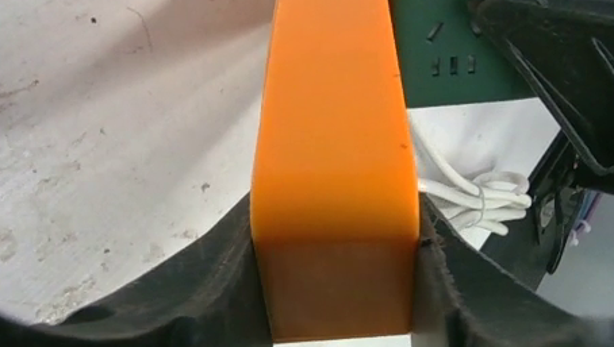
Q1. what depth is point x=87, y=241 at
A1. About 216 mm.

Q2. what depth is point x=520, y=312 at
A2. About 73 mm.

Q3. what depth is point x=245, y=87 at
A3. About 249 mm.

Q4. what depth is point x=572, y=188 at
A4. About 560 mm.

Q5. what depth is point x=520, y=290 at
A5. About 83 mm.

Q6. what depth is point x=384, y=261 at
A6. About 108 mm.

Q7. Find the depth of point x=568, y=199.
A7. About 562 mm.

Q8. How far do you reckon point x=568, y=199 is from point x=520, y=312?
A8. About 543 mm.

